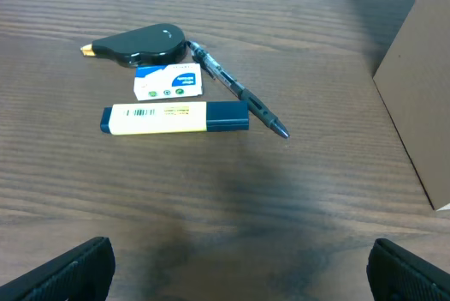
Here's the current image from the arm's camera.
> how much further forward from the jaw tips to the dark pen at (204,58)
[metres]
Depth-wise, along the approach, the dark pen at (204,58) lies in front of the fingers by 0.201 m.
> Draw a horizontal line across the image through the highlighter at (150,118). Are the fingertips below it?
Yes.
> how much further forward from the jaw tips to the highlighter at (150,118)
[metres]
Depth-wise, along the approach, the highlighter at (150,118) lies in front of the fingers by 0.134 m.
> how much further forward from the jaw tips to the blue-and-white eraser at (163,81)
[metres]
Depth-wise, along the approach, the blue-and-white eraser at (163,81) lies in front of the fingers by 0.165 m.
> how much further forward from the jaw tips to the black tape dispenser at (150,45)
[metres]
Depth-wise, along the approach, the black tape dispenser at (150,45) lies in front of the fingers by 0.200 m.
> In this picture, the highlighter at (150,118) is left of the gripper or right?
To bring the tool in line with the highlighter at (150,118), nudge it left.
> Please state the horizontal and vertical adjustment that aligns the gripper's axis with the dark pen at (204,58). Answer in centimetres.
Aligning the claw with the dark pen at (204,58) in the gripper's frame takes 3.3 cm to the left and 3.9 cm up.
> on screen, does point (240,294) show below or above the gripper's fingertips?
In the photo, point (240,294) is below the gripper's fingertips.
